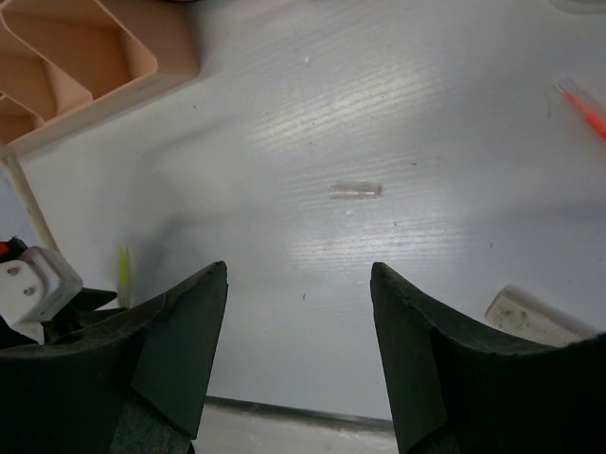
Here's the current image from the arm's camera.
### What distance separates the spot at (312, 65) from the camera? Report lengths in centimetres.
About 24.9 cm.

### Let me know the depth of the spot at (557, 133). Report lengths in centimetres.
19.6 cm from the camera.

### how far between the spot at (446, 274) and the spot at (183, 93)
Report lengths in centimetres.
Just about 24.8 cm.

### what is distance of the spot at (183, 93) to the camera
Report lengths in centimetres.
It's 30.6 cm away.

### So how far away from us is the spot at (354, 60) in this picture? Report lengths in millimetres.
About 235 mm from the camera.

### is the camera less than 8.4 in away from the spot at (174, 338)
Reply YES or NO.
YES.

